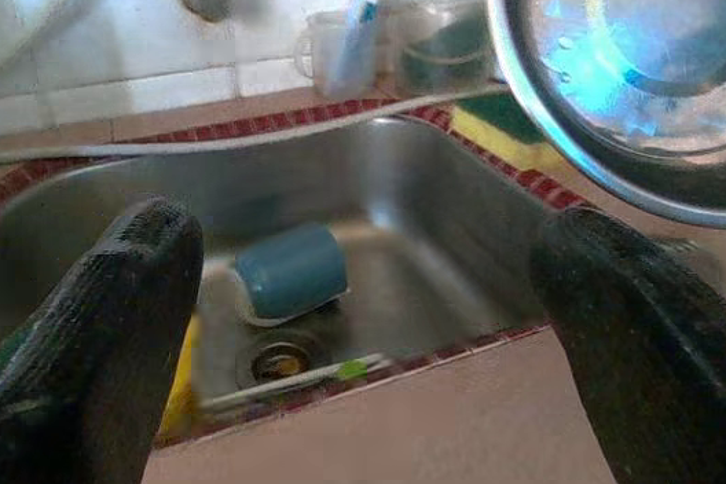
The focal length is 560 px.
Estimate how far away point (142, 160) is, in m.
0.496
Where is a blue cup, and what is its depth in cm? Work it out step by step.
Pixel: (289, 270)
Opposite edges: (246, 292), (343, 252)
Size in pixels = √((343 - 246)² + (292 - 252)²) = 105 px
Actual size ≈ 9.2 cm
Depth = focal length × actual size / size in pixels = 560 × 9.2 / 105 = 49.1 cm
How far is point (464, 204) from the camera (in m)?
0.503
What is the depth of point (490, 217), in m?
0.472
